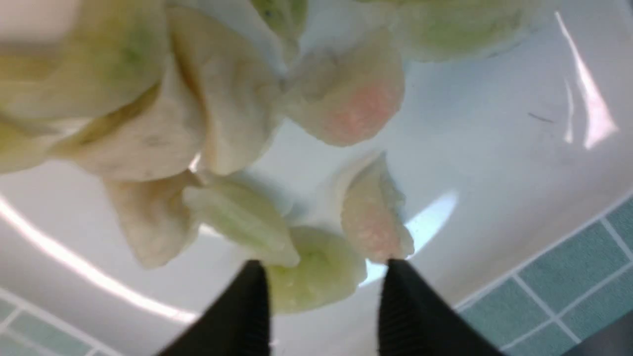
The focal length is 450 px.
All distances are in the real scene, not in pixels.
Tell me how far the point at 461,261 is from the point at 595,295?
8.3 centimetres

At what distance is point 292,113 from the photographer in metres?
0.15

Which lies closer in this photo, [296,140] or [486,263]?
[296,140]

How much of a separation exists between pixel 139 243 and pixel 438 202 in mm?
112

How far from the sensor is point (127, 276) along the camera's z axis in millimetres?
178

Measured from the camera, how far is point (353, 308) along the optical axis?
0.20 metres

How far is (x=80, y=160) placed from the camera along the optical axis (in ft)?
0.39

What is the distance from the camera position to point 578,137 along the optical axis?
166mm

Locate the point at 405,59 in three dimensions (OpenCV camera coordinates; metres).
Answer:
(0.026, -0.037, 0.134)

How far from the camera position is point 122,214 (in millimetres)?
142

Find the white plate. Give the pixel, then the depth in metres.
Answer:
(494, 163), 0.169 metres

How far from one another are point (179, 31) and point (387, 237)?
10.7 cm

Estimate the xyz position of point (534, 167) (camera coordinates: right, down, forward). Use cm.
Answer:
(8.2, -0.6, 17.1)

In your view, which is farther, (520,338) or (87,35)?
(520,338)

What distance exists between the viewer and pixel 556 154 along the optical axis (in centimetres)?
16.9

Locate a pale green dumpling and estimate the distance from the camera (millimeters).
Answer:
[316,272], 172 millimeters

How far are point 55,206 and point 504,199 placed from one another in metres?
0.17

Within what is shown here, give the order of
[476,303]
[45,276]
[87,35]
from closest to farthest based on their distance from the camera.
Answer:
[87,35] → [45,276] → [476,303]

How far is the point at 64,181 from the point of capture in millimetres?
153
